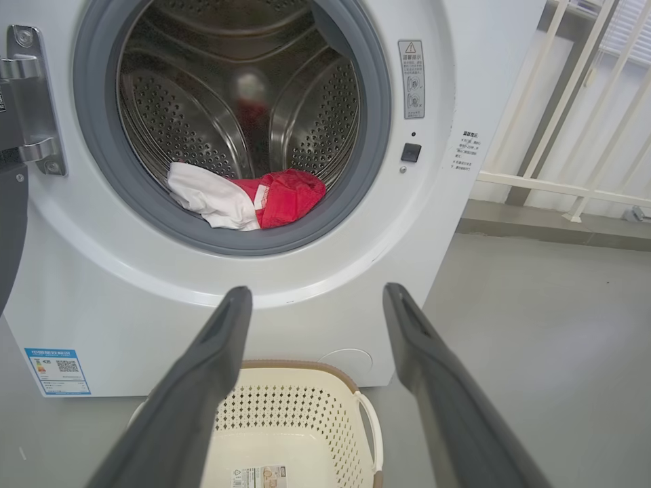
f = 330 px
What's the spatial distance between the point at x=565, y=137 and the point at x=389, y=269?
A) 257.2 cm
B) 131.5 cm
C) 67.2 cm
B
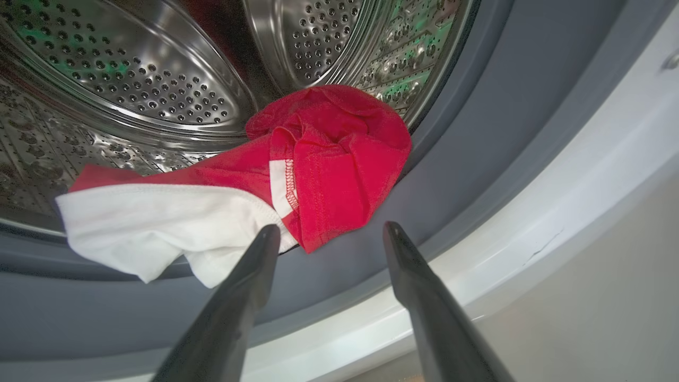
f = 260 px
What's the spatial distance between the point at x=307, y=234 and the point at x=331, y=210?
2.3 cm
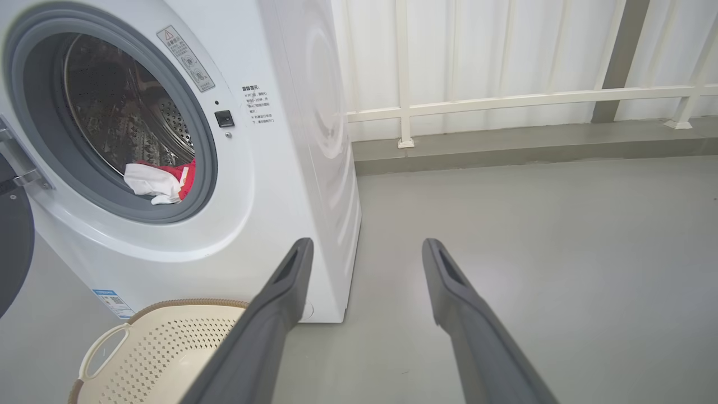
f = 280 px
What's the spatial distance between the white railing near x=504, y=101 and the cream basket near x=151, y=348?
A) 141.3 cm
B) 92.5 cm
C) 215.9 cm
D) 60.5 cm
A
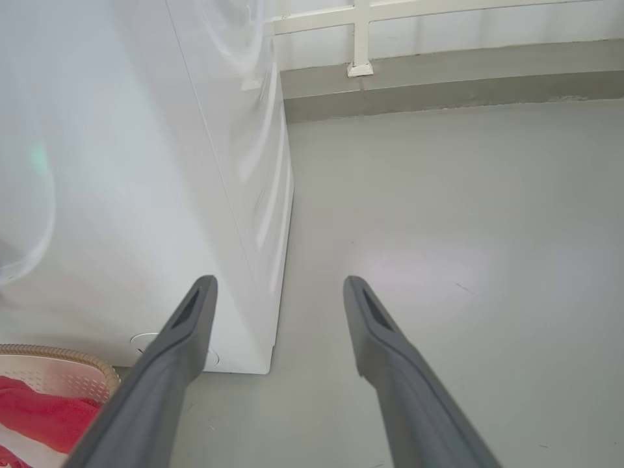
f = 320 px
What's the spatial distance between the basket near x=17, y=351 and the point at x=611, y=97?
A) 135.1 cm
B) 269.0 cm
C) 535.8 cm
A
